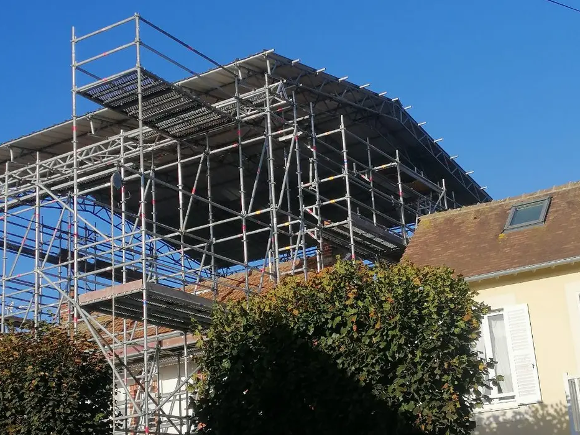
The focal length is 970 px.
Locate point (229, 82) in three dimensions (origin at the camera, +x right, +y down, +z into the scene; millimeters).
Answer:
(-1274, -2856, 20543)

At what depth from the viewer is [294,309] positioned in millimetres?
14258

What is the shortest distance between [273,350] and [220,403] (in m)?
1.11

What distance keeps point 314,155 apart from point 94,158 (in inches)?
215

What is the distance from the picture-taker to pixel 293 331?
14.0 m

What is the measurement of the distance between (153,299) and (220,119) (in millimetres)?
4696

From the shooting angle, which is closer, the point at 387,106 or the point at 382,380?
the point at 382,380

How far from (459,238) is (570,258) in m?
2.94

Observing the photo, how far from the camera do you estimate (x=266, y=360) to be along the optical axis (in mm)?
13710

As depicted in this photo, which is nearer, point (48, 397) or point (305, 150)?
point (48, 397)

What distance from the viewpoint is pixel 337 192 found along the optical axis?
26.0 m

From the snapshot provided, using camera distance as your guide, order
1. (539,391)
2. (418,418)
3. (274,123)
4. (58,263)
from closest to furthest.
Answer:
(418,418) < (539,391) < (274,123) < (58,263)

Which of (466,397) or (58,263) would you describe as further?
(58,263)

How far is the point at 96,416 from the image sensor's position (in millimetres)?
16272

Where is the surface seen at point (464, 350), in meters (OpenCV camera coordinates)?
(2.42, 1.85, 13.51)

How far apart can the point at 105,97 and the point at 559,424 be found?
33.0 feet

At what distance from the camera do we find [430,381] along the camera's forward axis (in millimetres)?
13107

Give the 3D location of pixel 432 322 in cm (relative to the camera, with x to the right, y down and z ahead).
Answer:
(197, 144, 1338)

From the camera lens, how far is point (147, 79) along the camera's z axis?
1795cm

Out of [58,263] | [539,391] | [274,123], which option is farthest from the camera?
[58,263]

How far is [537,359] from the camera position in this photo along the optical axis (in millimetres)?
16309

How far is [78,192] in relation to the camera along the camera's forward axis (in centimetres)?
1843

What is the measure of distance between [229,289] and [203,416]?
762 cm
